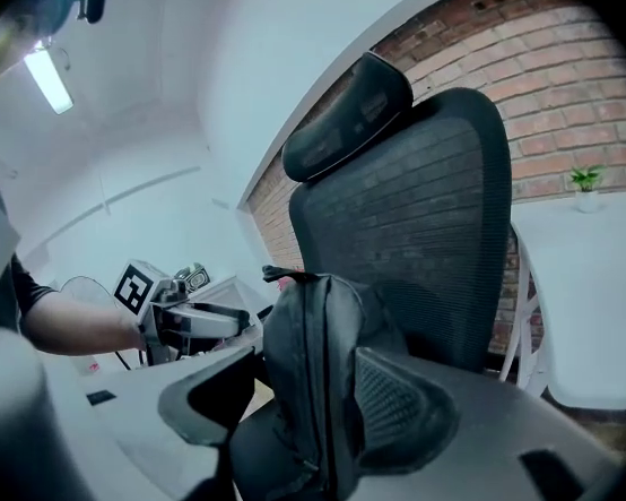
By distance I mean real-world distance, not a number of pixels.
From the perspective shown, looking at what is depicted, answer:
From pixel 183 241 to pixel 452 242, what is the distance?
218.9 cm

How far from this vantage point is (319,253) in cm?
47.0

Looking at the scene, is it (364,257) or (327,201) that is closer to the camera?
(364,257)

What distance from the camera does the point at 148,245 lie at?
4.683 feet

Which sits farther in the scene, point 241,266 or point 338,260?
point 241,266

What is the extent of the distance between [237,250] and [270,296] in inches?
27.67

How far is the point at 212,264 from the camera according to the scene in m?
1.774

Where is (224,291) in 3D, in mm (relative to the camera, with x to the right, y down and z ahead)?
(-860, 391, 1505)

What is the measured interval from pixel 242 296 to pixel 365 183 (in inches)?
61.32

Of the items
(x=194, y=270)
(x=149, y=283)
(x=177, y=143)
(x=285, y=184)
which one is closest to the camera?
(x=149, y=283)

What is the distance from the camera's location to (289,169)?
1.434ft

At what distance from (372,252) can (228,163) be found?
5.921 ft

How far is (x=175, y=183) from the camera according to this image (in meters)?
1.634

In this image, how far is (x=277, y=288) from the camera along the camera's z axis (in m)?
2.107

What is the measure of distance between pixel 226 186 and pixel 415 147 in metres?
2.113

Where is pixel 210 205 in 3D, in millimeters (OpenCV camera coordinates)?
(-1218, -556, 1827)

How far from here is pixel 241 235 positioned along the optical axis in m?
1.955

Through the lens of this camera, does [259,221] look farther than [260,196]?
Yes

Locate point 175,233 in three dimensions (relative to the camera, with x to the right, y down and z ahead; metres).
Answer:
(-1.543, -0.210, 1.600)

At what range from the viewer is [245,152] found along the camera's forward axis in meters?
1.202

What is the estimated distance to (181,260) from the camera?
5.261 feet

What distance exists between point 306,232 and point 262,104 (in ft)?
3.047

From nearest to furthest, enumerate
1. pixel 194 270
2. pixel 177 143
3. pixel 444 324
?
pixel 444 324, pixel 194 270, pixel 177 143
